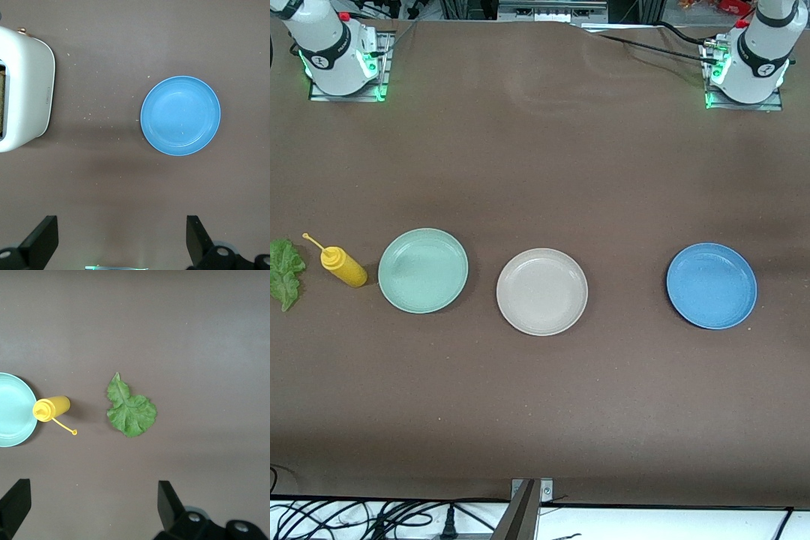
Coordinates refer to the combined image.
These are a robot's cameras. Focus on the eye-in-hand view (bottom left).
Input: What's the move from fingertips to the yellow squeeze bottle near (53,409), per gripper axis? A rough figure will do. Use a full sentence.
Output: To touch the yellow squeeze bottle near (53,409), the robot must shift its gripper 10 cm to the left, 2 cm up and 29 cm forward.
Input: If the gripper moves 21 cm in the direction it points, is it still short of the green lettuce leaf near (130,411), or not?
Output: Yes
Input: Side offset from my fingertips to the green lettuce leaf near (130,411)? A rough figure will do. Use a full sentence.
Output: The sideways correction needed to align the end effector with the green lettuce leaf near (130,411) is 7 cm to the right.
